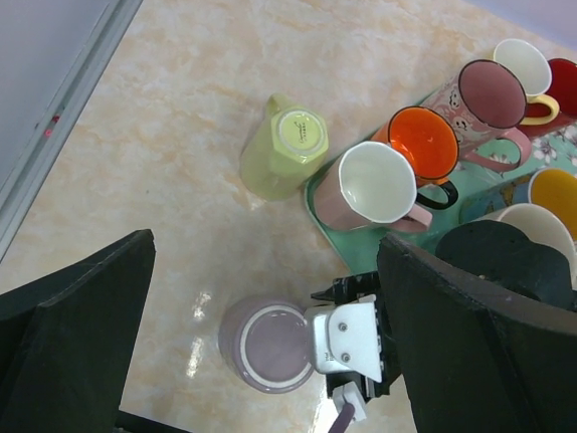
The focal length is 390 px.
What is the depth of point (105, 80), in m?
0.474
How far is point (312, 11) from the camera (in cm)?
56.5
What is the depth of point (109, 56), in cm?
48.9
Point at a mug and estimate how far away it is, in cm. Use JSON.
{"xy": [482, 101], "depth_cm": 43.0}
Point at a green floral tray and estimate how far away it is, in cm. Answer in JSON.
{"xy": [553, 151], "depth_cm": 58.4}
